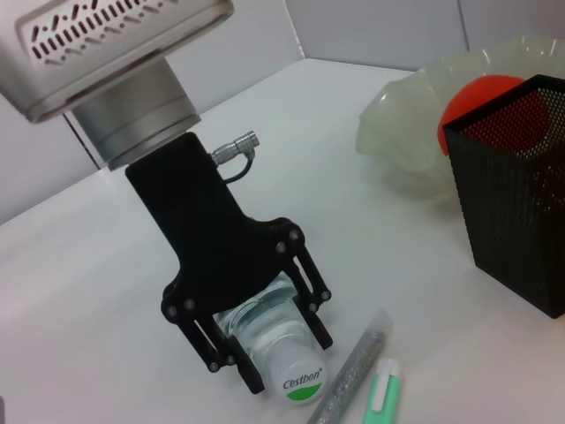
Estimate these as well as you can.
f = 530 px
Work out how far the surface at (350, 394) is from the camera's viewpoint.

Approx. 12.3 inches

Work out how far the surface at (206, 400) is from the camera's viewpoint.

Approx. 14.2 inches

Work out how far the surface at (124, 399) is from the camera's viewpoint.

Approx. 15.4 inches

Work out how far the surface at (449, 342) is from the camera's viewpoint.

Approx. 12.8 inches

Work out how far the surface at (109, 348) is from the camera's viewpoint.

Approx. 17.7 inches

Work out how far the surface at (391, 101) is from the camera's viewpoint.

Approx. 20.8 inches

